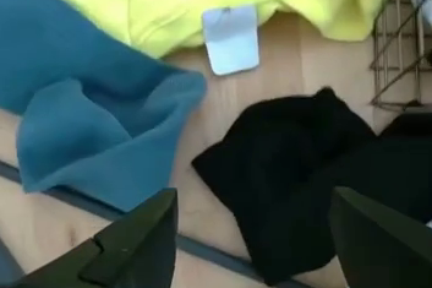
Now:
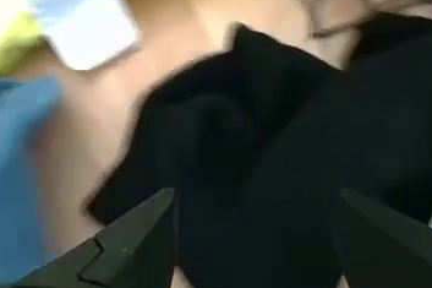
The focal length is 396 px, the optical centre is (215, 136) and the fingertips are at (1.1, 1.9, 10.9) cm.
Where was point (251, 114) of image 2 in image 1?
[316, 146]
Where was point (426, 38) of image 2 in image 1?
out of view
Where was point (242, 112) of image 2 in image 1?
[312, 143]
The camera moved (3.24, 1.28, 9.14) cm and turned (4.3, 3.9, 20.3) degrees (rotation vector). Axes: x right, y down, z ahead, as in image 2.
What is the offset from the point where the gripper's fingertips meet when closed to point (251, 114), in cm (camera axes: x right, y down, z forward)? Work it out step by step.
Same point in image 1: (316, 146)
Lens distortion: small
Without the rotation = (316, 146) rotated by (-4.3, -3.9, -20.3) degrees = (291, 144)
Shift in x = 291 - 251 = 40 px
Pixels from centre = 291 - 215 = 76 px
Depth = (focal length · move right - pixels from centre · move ahead) / shift = (396 · 3.24 - 76 · 9.14) / 40 = (1283.04 - 694.64) / 40 = 588.4 / 40 = 14.7 cm
Right of the camera = (x - centre x) · depth / focal length = (251 - 215) · 14.7 / 396 = 1.3 cm
Down from the camera = (y - centre y) · depth / focal length = (114 - 136) · 14.7 / 396 = -0.8 cm
Offset = (right, down, depth) - fingertips = (1.3, -0.8, 14.7) - (1.1, 1.9, 10.9) = (0.2, -2.7, 3.8) cm
Between the fingers? no
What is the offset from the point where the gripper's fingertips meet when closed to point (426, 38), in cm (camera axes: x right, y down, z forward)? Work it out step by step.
Same point in image 1: out of view, so can't triangulate
Depth ≈ 14.3 cm
Right of the camera = (x - centre x) · depth / focal length = (426 - 215) · 14.3 / 396 = 7.6 cm
Down from the camera = (y - centre y) · depth / focal length = (38 - 136) · 14.3 / 396 = -3.5 cm
Offset = (right, down, depth) - fingertips = (7.6, -3.5, 14.3) - (1.1, 1.9, 10.9) = (6.5, -5.4, 3.4) cm
Between the fingers? no
